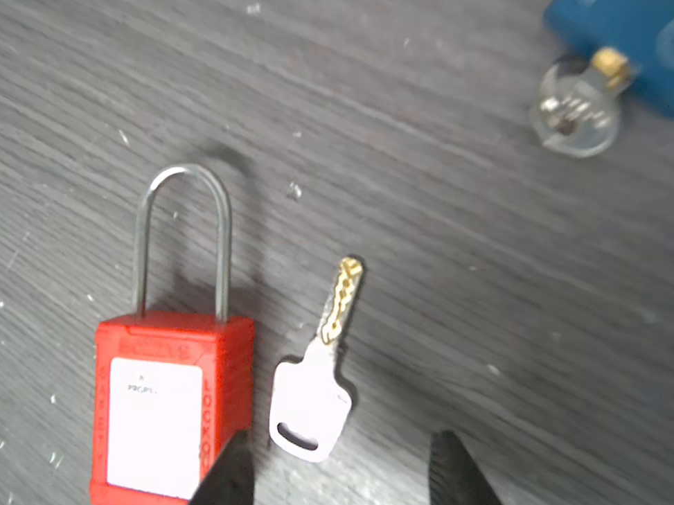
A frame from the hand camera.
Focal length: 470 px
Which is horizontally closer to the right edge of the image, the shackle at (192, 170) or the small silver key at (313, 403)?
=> The small silver key.
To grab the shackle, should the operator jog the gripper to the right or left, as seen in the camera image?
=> Left.
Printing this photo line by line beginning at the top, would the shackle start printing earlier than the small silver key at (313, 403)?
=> Yes.
